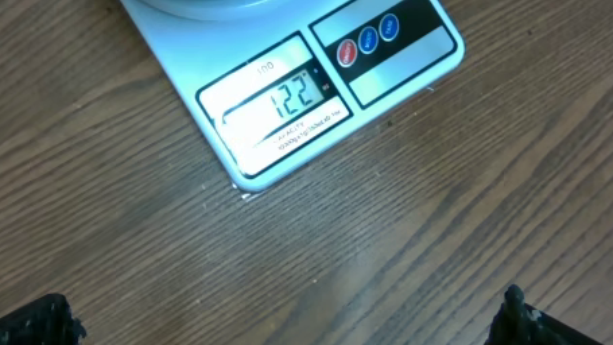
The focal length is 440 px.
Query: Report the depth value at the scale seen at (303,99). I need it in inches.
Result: 9.2 inches
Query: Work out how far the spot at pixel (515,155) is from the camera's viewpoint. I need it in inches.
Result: 10.0 inches
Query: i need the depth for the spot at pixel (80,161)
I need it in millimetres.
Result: 239 millimetres
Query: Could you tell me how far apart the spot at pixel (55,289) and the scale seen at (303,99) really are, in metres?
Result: 0.166 metres
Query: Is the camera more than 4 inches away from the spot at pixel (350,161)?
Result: yes
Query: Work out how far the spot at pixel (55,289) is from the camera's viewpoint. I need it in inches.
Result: 8.9 inches
